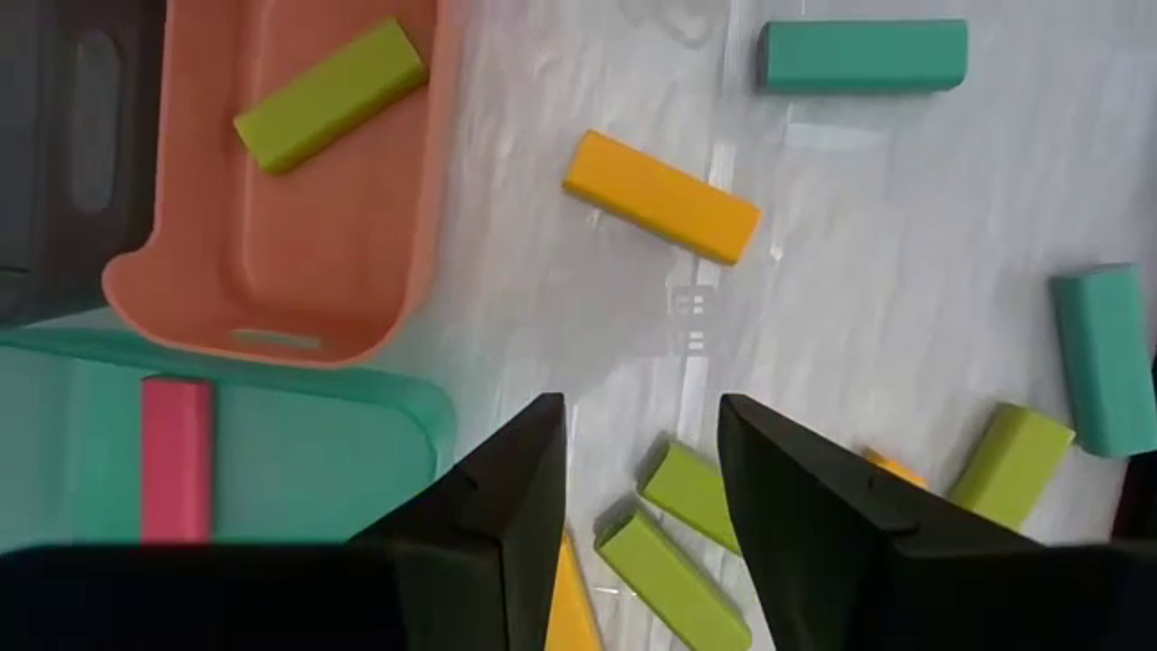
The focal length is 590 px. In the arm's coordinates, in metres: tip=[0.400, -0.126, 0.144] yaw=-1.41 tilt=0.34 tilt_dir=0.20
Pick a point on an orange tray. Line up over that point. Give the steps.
Orange tray: at (279, 273)
Going straight down, the gripper lands at: (608, 361)
Error right in the picture: about -0.142 m
Error up in the picture: about 0.037 m
Picture right, in the arm's axes = (cos(yaw), sin(yaw)) = (cos(-1.41), sin(-1.41)) = (0.160, -0.987)
Picture up, in the arm's axes = (-sin(yaw), cos(yaw)) = (0.987, 0.160)
Move = error right * picture right + error up * picture up = -0.142 * (0.160, -0.987) + 0.037 * (0.987, 0.160) = (0.014, 0.146) m
Goal = tip + move = (0.400, -0.126) + (0.014, 0.146) = (0.414, 0.020) m
Distance to move = sqrt(0.014^2 + 0.146^2) = 0.147 m
Lined up before moving (within 0.02 m)? 0.147 >= 0.02, so no
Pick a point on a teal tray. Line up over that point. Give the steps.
Teal tray: at (335, 436)
Going straight down, the gripper lands at: (608, 361)
Error right in the picture: about -0.121 m
Error up in the picture: about -0.034 m
Picture right, in the arm's axes = (cos(yaw), sin(yaw)) = (cos(-1.41), sin(-1.41)) = (0.160, -0.987)
Picture up, in the arm's axes = (-sin(yaw), cos(yaw)) = (0.987, 0.160)
Move = error right * picture right + error up * picture up = -0.121 * (0.160, -0.987) + (-0.034) * (0.987, 0.160) = (-0.053, 0.114) m
Goal = tip + move = (0.400, -0.126) + (-0.053, 0.114) = (0.347, -0.012) m
Distance to move = sqrt((-0.053)^2 + 0.114^2) = 0.126 m
Lined up before moving (within 0.02 m)? 0.126 >= 0.02, so no
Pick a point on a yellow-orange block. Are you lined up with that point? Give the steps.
Yellow-orange block: at (617, 178)
Going straight down, the gripper lands at: (608, 361)
Error right in the picture: about 0.002 m
Error up in the picture: about 0.075 m
Picture right, in the arm's axes = (cos(yaw), sin(yaw)) = (cos(-1.41), sin(-1.41)) = (0.160, -0.987)
Picture up, in the arm's axes = (-sin(yaw), cos(yaw)) = (0.987, 0.160)
Move = error right * picture right + error up * picture up = 0.002 * (0.160, -0.987) + 0.075 * (0.987, 0.160) = (0.074, 0.010) m
Goal = tip + move = (0.400, -0.126) + (0.074, 0.010) = (0.474, -0.116) m
Distance to move = sqrt(0.074^2 + 0.010^2) = 0.075 m
Lined up (within 0.02 m)? 0.075 >= 0.02, so no
